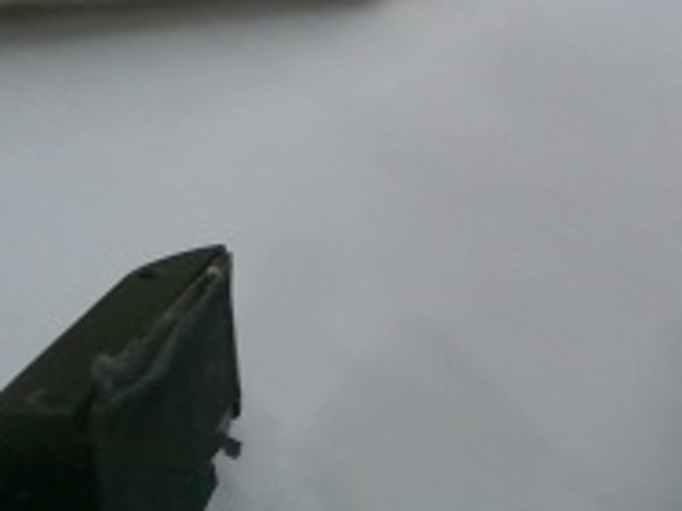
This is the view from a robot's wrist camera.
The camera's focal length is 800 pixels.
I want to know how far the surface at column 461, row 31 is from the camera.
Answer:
Its depth is about 15.9cm.
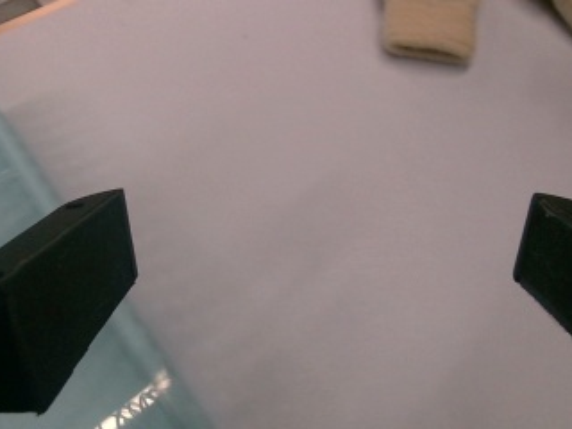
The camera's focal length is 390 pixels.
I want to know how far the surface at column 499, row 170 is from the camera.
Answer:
Its depth is about 25.6cm.
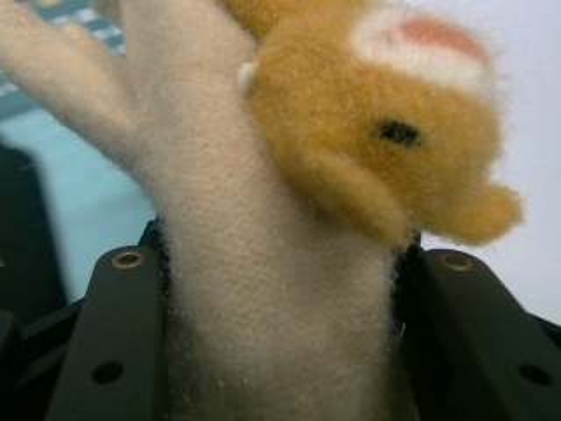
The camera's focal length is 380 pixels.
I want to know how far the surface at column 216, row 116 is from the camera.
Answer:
Its depth is about 6.7cm.
